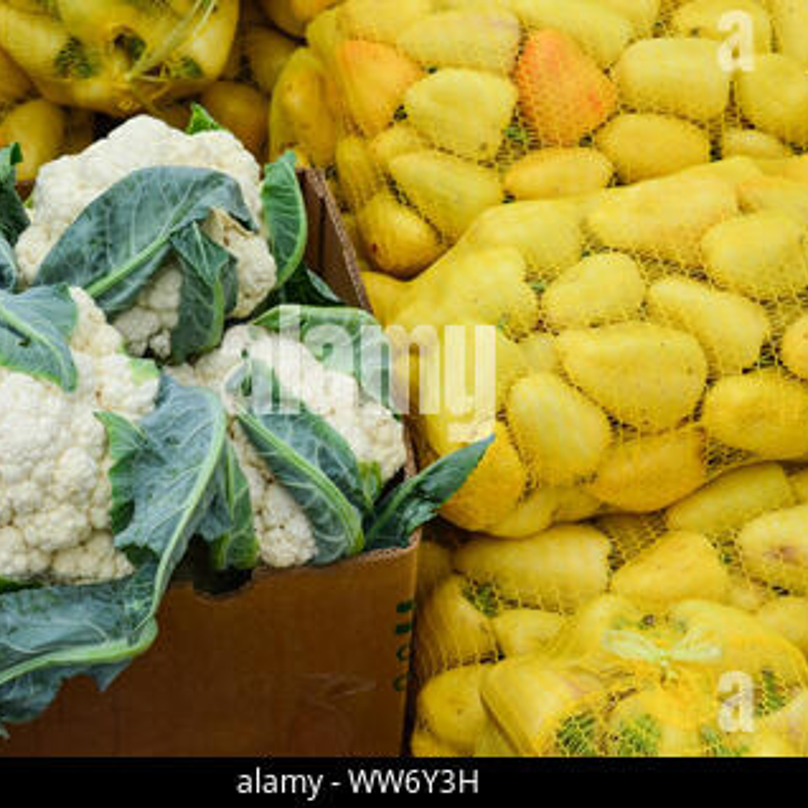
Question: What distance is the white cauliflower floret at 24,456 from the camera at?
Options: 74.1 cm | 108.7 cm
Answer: 108.7 cm

